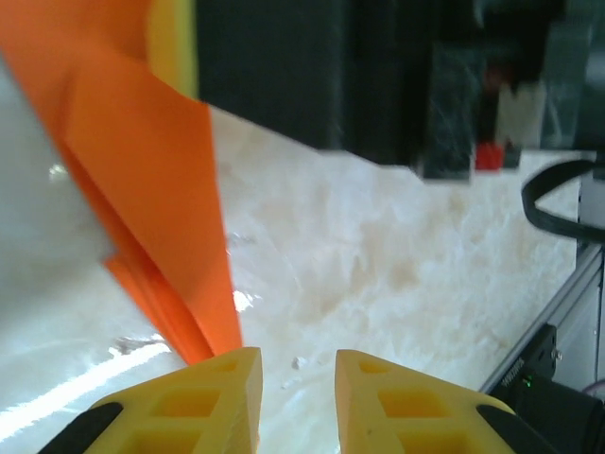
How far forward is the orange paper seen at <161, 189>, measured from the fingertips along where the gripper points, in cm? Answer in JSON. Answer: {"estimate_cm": 5.1}
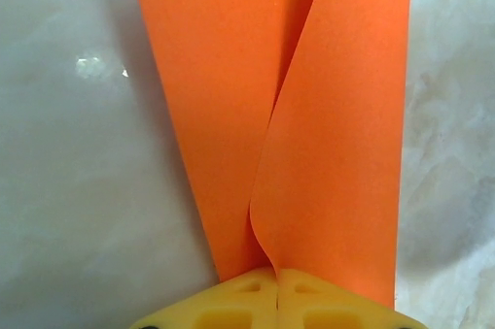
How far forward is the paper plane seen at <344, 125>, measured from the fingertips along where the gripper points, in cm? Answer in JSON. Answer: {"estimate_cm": 1.7}
